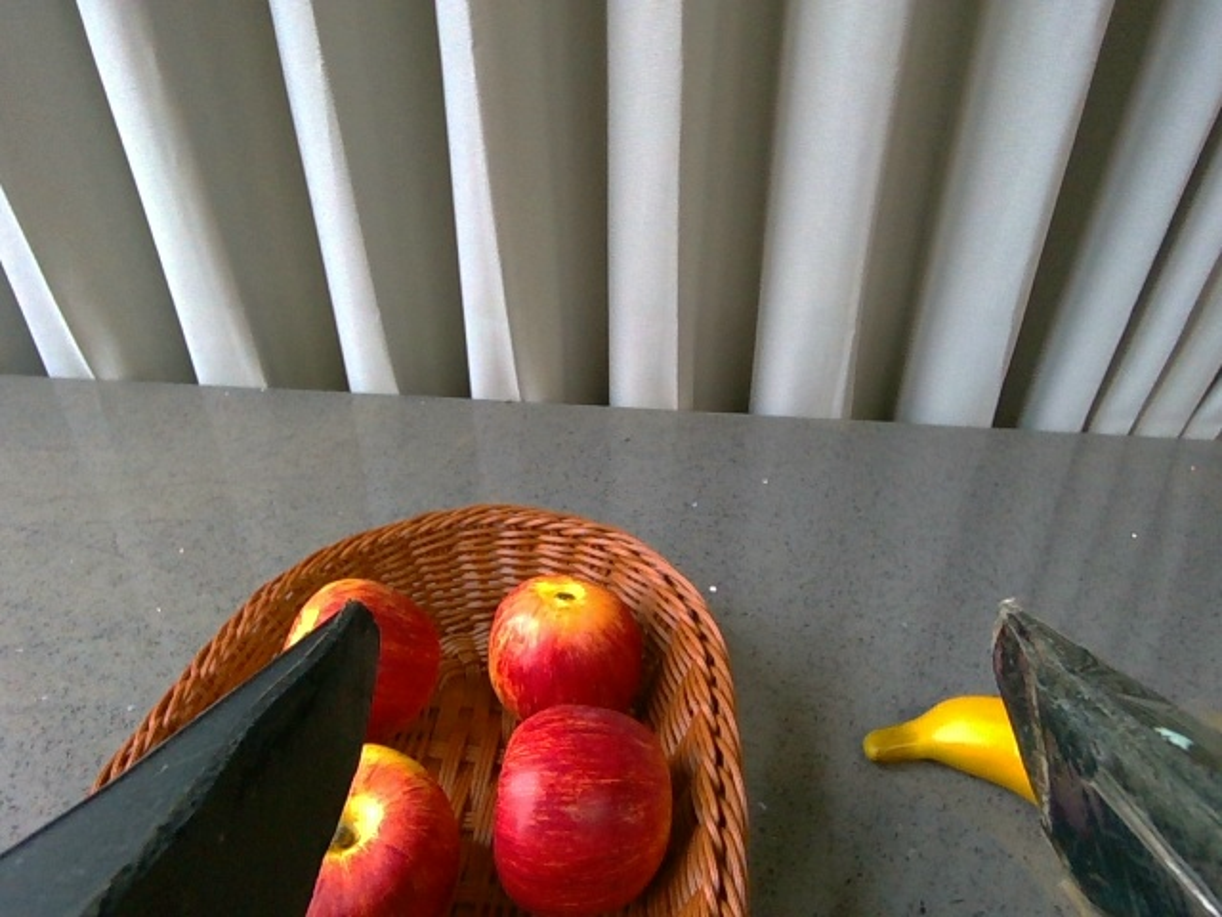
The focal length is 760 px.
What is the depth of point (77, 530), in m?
0.547
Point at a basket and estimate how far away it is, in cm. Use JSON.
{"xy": [455, 558], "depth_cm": 43.0}
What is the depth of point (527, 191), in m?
0.608
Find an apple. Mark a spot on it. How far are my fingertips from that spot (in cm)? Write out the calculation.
Where the fingertips would meet: at (677, 631), depth ≈ 10.2 cm
Apple: at (583, 784), depth ≈ 25.8 cm
Ahead = object depth - fingertip depth = 25.8 - 10.2 = 15.6 cm
Right of the fingertips ≈ -1.8 cm
Down from the fingertips ≈ 8.5 cm
Straight-line distance = sqrt(ahead^2 + right^2 + down^2) = sqrt(15.6^2 + (-1.8)^2 + 8.5^2) = 17.9 cm
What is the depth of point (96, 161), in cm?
65.5
